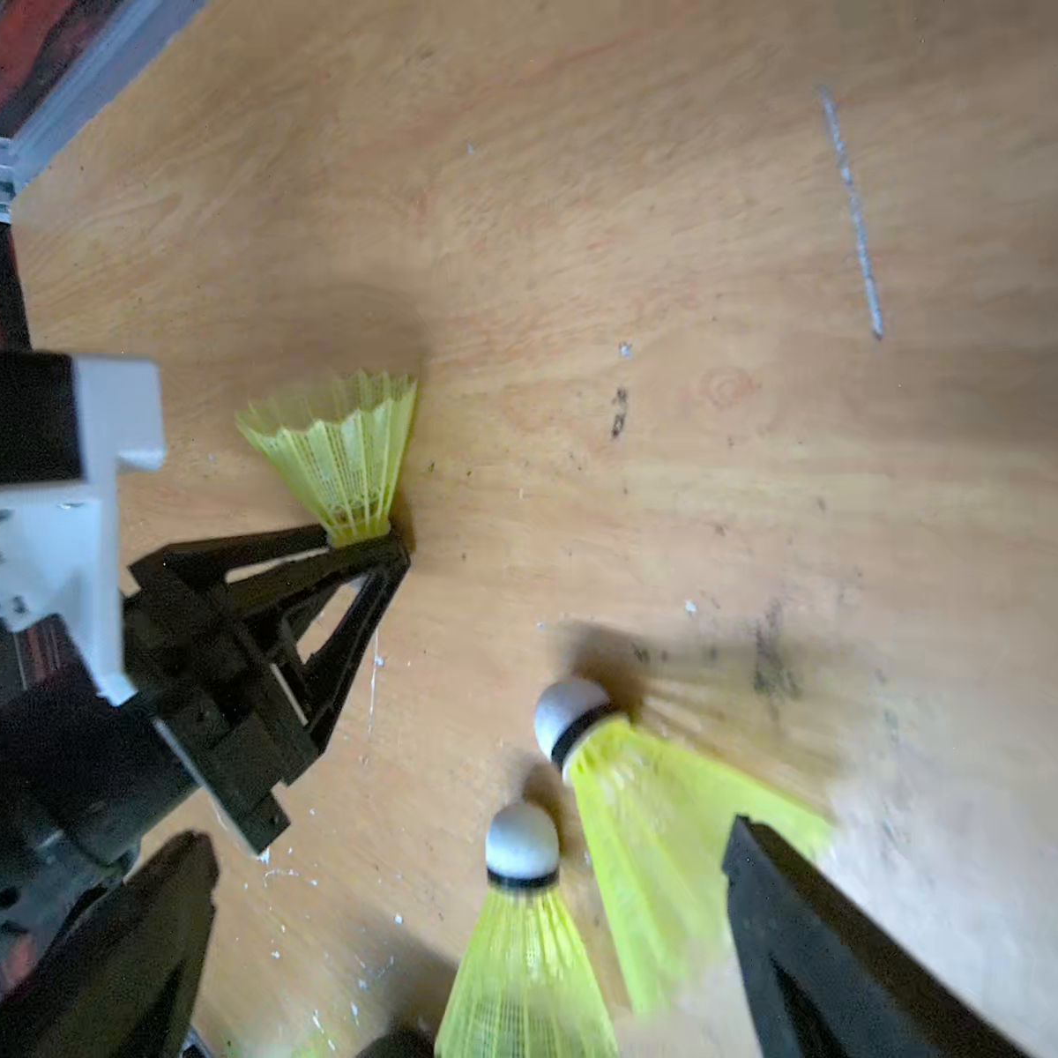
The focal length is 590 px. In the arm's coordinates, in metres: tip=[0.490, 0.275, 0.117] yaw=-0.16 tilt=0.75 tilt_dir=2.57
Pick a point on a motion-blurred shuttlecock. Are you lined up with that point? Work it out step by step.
Motion-blurred shuttlecock: pixel (331, 435)
Where the gripper would land if lowered straight down: (684, 661)
Gap right in the picture ≈ -0.118 m
Gap up in the picture ≈ 0.057 m
Picture right, in the arm's axes = (cos(yaw), sin(yaw)) = (cos(-0.16), sin(-0.16)) = (0.987, -0.159)
Picture up, in the arm's axes = (-sin(yaw), cos(yaw)) = (0.159, 0.987)
Move = gap right × picture right + gap up × picture up = -0.118 × (0.987, -0.159) + 0.057 × (0.159, 0.987) = (-0.107, 0.075) m
New position = tip + move = (0.490, 0.275) + (-0.107, 0.075) = (0.383, 0.350) m
Length of the move = √((-0.107)² + 0.075²) = 0.131 m
Lined up (within 0.02 m)? 0.131 ≥ 0.02, so no
